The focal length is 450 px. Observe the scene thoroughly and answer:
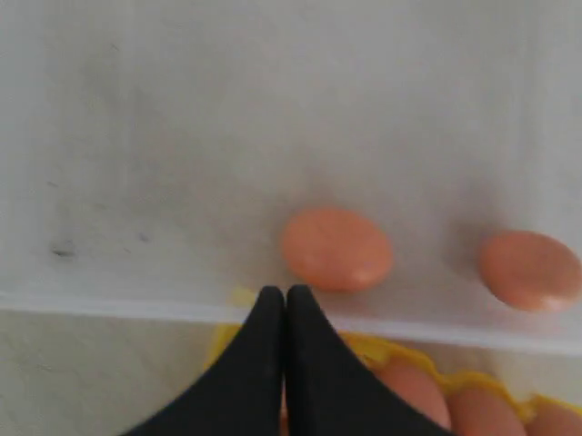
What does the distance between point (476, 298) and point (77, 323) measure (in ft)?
0.774

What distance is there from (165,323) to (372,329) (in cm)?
12.1

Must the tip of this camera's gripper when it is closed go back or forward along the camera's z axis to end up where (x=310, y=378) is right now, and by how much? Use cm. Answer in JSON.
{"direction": "back", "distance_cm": 4.4}

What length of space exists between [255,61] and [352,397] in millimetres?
218

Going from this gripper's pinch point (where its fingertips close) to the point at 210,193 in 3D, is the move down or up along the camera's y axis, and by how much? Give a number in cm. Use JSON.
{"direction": "up", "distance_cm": 3.5}

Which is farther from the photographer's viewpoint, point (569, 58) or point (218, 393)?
point (569, 58)

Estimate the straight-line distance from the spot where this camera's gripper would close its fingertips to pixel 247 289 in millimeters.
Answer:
144

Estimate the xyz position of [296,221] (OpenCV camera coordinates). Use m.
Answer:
(0.003, 0.011, 0.235)

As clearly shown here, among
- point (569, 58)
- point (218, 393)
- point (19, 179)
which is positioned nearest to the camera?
point (218, 393)

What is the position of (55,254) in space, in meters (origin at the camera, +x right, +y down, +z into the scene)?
(-0.128, 0.030, 0.248)

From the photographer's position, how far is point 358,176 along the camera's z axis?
0.267m

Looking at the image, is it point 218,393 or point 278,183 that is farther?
point 278,183

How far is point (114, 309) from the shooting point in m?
0.254

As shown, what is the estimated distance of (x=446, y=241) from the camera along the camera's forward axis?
276 mm

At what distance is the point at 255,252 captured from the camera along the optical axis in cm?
26.1

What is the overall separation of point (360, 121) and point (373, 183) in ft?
0.123

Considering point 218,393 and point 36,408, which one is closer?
point 218,393

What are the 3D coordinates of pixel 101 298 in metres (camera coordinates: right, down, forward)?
(-0.106, 0.055, 0.253)

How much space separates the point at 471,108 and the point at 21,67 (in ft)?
0.840

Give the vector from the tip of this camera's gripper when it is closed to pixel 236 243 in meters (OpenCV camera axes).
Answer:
(-0.030, -0.006, 0.139)

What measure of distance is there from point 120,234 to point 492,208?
0.729ft

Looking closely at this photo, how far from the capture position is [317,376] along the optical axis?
0.076 m

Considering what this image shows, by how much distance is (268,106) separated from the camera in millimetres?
258

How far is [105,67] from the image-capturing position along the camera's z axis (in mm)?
244

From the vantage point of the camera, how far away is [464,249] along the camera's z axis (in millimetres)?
278

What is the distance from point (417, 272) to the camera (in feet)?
0.899

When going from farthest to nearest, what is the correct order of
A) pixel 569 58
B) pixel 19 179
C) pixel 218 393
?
pixel 569 58
pixel 19 179
pixel 218 393
